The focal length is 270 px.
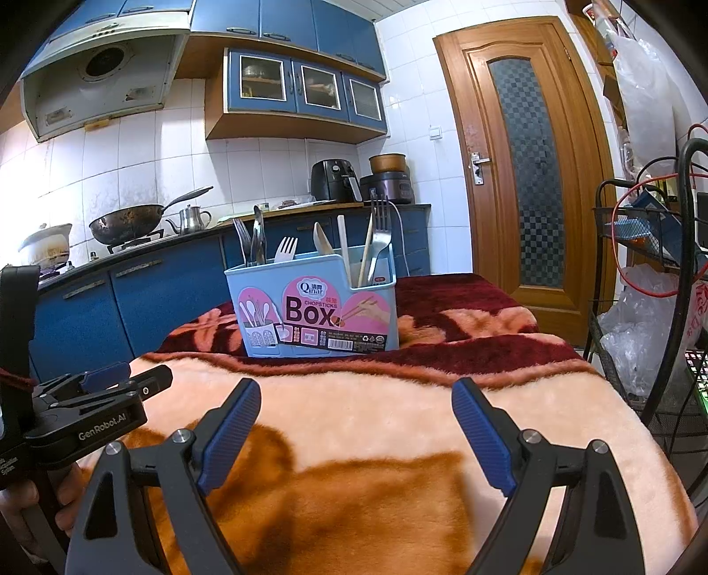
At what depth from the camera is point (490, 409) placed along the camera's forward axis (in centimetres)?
8.5

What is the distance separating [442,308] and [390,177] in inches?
50.89

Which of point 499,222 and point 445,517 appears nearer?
point 445,517

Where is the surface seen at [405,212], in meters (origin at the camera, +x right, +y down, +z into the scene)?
(0.281, -0.525, 1.426)

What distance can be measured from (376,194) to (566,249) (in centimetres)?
110.5

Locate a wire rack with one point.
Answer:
(642, 247)

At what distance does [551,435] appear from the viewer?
5.02 inches

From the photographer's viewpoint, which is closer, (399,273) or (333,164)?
(333,164)

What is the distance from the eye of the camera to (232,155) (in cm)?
116.8

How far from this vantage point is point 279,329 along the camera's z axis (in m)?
0.290

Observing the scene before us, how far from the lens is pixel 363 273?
31.5 centimetres

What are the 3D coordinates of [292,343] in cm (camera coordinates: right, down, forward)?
(-6.8, 3.9, 29.1)

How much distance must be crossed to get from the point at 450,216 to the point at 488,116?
0.657 meters

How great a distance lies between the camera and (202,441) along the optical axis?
0.068 meters

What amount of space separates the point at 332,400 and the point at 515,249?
137.2 cm

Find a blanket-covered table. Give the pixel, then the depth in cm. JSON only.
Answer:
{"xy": [376, 425], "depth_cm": 17.8}

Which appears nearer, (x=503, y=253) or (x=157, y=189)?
(x=157, y=189)

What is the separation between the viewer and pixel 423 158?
1.465 meters

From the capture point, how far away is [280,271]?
0.269 metres
